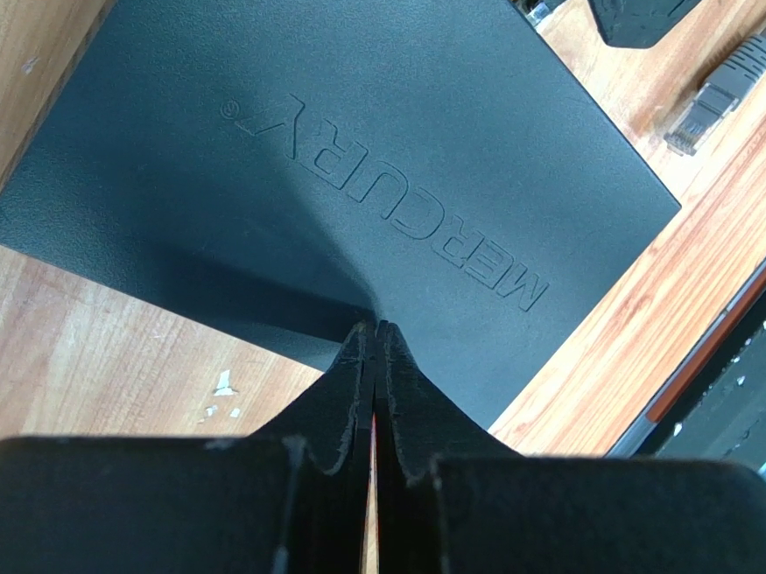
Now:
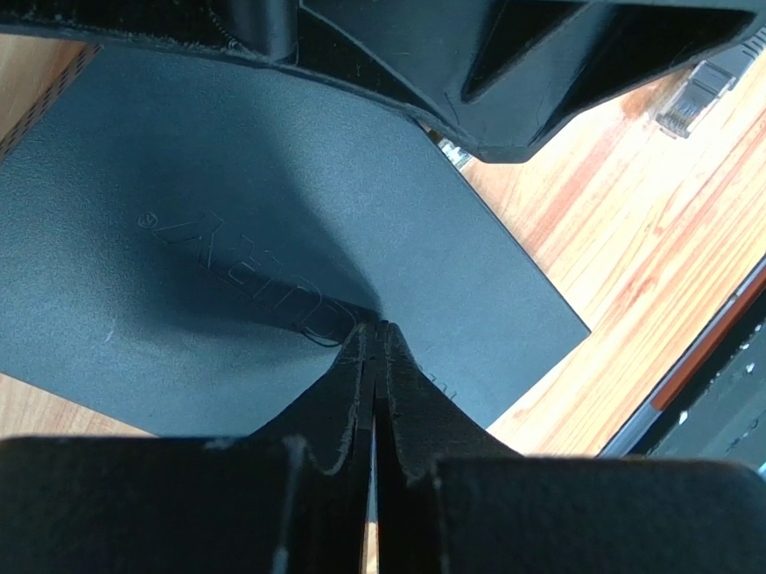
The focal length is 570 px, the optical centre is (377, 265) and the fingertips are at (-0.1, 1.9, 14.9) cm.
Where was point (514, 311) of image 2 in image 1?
[511, 319]
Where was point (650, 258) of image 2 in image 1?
[646, 277]
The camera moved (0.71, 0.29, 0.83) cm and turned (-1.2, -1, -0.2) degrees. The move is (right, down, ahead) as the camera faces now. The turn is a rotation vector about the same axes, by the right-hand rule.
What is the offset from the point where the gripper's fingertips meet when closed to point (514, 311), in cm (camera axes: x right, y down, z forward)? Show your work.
Match in image 1: (511, 319)
Lens distortion: small
Corrected for the turn = (511, 319) rotated by (1.2, 1, 0.2) degrees = (521, 308)
Parallax in x = 521 − 514 = 7 px, too small to triangulate
Depth ≈ 16.8 cm
Right of the camera = (x − centre x) × depth / focal length = (514 − 377) × 16.8 / 570 = 4.0 cm
Down from the camera = (y − centre y) × depth / focal length = (311 − 265) × 16.8 / 570 = 1.4 cm
Offset = (right, down, depth) − fingertips = (4.0, 1.4, 16.8) − (-0.1, 1.9, 14.9) = (4.1, -0.5, 1.9) cm
Would closing now pinch that exact spot? no
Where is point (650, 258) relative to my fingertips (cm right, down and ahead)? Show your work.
Match in image 1: (646, 277)
Lens distortion: small
Corrected for the turn = (646, 277) rotated by (1.2, 1, 0.2) degrees = (658, 266)
Parallax in x = 658 − 650 = 8 px, too small to triangulate
Depth ≈ 22.0 cm
Right of the camera = (x − centre x) × depth / focal length = (650 − 377) × 22.0 / 570 = 10.5 cm
Down from the camera = (y − centre y) × depth / focal length = (258 − 265) × 22.0 / 570 = -0.3 cm
Offset = (right, down, depth) − fingertips = (10.5, -0.3, 22.0) − (-0.1, 1.9, 14.9) = (10.6, -2.2, 7.1) cm
Would closing now pinch that exact spot? no
